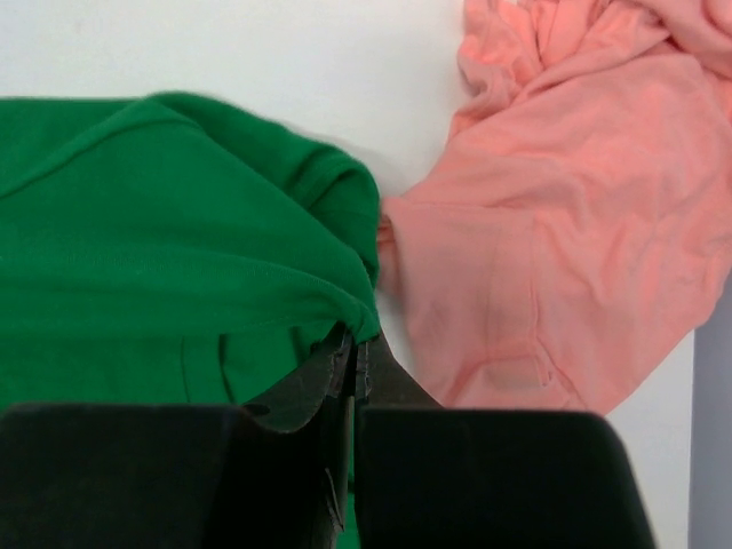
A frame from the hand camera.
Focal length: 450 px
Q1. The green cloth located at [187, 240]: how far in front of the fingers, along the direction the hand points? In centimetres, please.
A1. 5.8 centimetres

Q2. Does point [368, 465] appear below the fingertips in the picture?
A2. yes

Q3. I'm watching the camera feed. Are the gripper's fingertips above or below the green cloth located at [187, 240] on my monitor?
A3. below

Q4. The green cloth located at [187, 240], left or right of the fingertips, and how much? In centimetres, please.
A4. left 8.0 centimetres

